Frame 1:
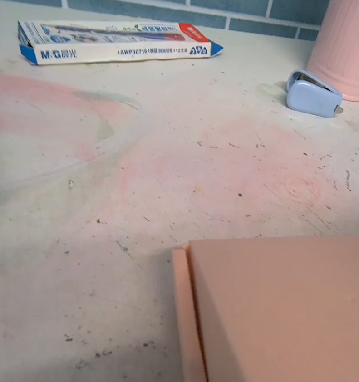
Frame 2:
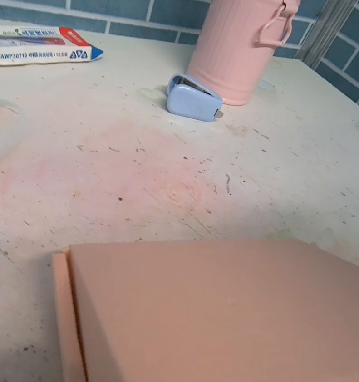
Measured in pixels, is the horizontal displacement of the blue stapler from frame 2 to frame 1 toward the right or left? right
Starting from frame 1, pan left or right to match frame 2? right
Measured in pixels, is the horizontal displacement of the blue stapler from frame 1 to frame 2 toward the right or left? left
